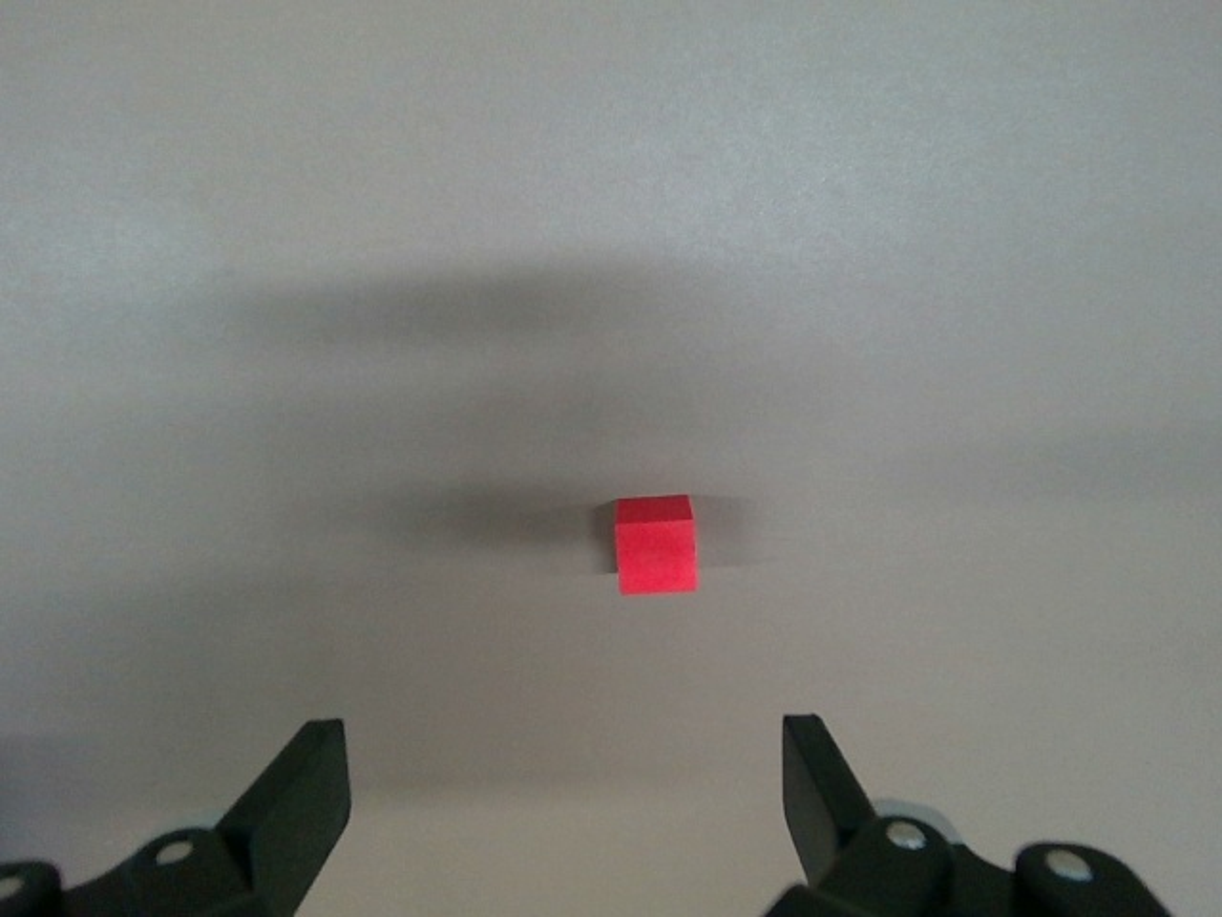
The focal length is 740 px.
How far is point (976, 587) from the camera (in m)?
0.37
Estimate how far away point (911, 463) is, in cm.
35.0
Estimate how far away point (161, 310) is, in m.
0.34
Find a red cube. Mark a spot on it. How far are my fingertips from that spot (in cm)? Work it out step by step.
Where the fingertips would meet: at (566, 730), depth ≈ 16.4 cm
Red cube: at (655, 526), depth ≈ 32.9 cm
Forward = object depth - fingertip depth = 32.9 - 16.4 = 16.5 cm
Right of the fingertips ≈ 2.9 cm
Down from the fingertips ≈ -3.1 cm
Straight-line distance = sqrt(forward^2 + right^2 + down^2) = sqrt(16.5^2 + 2.9^2 + (-3.1)^2) = 17.0 cm
